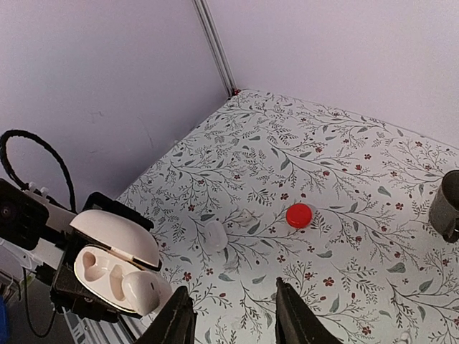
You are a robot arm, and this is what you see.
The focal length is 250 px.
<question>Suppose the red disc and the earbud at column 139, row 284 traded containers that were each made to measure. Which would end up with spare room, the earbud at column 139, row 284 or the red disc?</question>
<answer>the earbud</answer>
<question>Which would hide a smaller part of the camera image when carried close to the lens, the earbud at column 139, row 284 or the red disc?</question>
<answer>the earbud</answer>
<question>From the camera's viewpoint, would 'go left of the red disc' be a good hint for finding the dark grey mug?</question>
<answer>no</answer>
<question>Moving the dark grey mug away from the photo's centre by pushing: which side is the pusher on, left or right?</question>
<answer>left</answer>
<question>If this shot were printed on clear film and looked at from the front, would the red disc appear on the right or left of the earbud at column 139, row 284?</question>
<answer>right</answer>
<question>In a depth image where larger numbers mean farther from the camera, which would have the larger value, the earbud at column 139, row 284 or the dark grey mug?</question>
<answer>the dark grey mug</answer>
